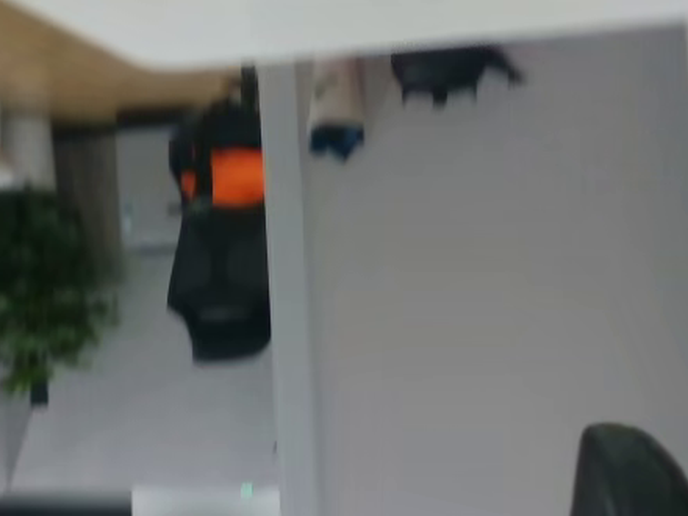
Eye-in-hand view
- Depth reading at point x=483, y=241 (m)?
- 1.40 m.
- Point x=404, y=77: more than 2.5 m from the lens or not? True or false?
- False.
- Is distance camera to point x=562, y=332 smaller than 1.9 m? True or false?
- True.
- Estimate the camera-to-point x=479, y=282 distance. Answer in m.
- 1.41 m.
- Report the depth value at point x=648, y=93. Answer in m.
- 1.31 m.
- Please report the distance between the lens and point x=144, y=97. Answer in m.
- 3.73 m.
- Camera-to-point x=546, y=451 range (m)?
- 1.41 m.
